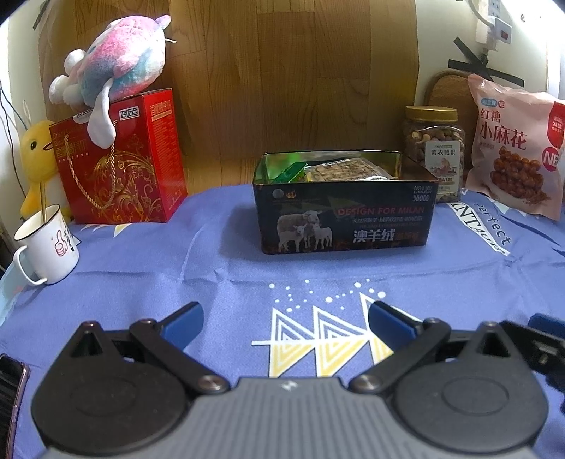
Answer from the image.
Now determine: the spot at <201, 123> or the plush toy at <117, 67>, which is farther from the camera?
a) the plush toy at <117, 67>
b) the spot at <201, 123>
b) the spot at <201, 123>
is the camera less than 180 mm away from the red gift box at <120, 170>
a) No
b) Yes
a) No
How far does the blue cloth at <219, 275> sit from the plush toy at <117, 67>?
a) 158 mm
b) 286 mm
b) 286 mm
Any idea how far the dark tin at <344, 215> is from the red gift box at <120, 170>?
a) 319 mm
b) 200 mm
a) 319 mm
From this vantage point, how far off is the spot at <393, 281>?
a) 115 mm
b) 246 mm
b) 246 mm
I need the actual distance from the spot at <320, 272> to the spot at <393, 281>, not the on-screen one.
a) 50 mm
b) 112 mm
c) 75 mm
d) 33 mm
c) 75 mm
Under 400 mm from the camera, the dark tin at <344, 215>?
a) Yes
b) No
a) Yes
